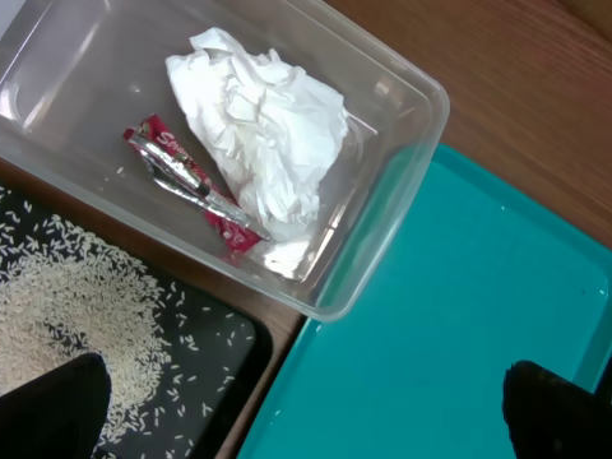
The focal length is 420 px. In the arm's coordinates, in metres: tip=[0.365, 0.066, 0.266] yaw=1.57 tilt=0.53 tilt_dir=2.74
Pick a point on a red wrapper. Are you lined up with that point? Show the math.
Red wrapper: at (240, 237)
Going straight down, the gripper lands at: (248, 291)
Gap right in the picture ≈ 0.000 m
Gap up in the picture ≈ 0.033 m
Picture right, in the arm's axes = (cos(yaw), sin(yaw)) = (cos(1.57), sin(1.57)) = (0.001, 1.000)
Picture up, in the arm's axes = (-sin(yaw), cos(yaw)) = (-1.000, 0.001)
Move = gap right × picture right + gap up × picture up = 0.000 × (0.001, 1.000) + 0.033 × (-1.000, 0.001) = (-0.033, 0.000) m
Goal = tip + move = (0.365, 0.066) + (-0.033, 0.000) = (0.332, 0.066) m
Distance to move = √((-0.033)² + 0.000²) = 0.033 m
Lined up (within 0.02 m)? 0.033 ≥ 0.02, so no
